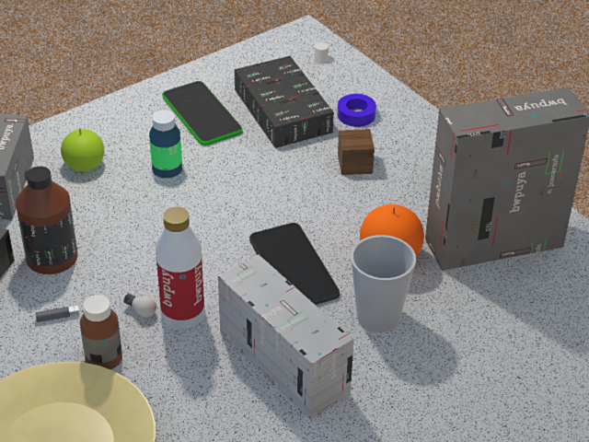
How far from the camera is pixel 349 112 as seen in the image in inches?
72.08

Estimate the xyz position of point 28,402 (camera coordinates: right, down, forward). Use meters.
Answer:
(-0.305, 0.209, 1.432)

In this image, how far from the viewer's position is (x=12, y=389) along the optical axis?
1.436 m

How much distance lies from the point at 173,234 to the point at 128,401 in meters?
0.197

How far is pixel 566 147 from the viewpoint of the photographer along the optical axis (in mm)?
1526

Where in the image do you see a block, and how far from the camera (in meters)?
[355,152], 1.728 meters

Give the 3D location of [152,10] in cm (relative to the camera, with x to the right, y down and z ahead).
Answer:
(-37.4, -55.3, 327.9)

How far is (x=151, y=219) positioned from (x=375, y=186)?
0.315 m

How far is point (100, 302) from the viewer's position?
143.6 cm

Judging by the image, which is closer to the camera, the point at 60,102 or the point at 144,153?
the point at 144,153

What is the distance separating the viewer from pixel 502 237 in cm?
160.0

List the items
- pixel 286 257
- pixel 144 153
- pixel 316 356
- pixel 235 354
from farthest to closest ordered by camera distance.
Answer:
1. pixel 144 153
2. pixel 286 257
3. pixel 235 354
4. pixel 316 356

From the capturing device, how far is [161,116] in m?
1.700

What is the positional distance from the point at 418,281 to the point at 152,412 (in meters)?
0.397

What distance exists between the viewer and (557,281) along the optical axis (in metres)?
1.599

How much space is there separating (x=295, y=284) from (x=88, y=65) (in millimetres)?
1659

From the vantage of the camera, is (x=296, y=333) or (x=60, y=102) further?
(x=60, y=102)

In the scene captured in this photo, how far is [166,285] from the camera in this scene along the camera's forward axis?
148.7cm

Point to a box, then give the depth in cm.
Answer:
(285, 336), 139.3 cm
